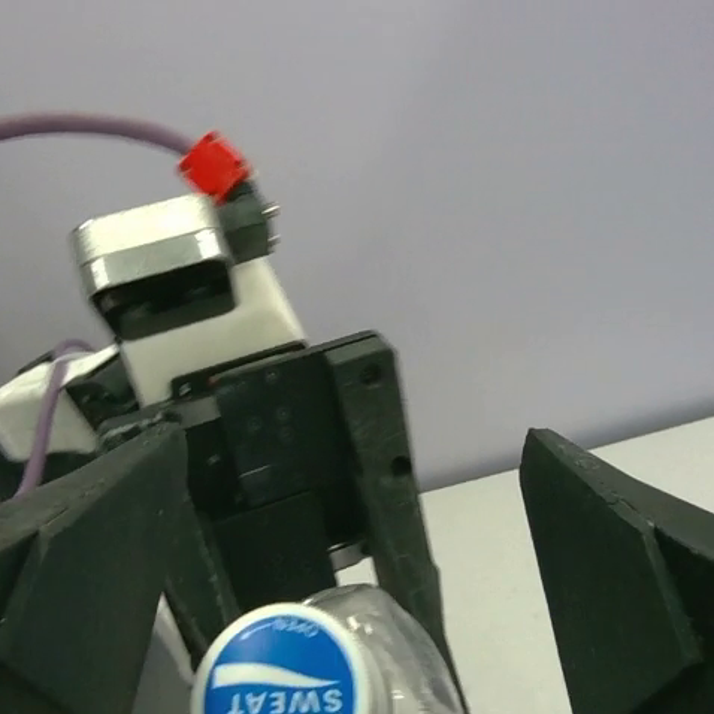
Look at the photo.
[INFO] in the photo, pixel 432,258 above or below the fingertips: above
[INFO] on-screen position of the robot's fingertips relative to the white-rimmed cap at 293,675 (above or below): above
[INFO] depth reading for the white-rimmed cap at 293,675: 101 mm
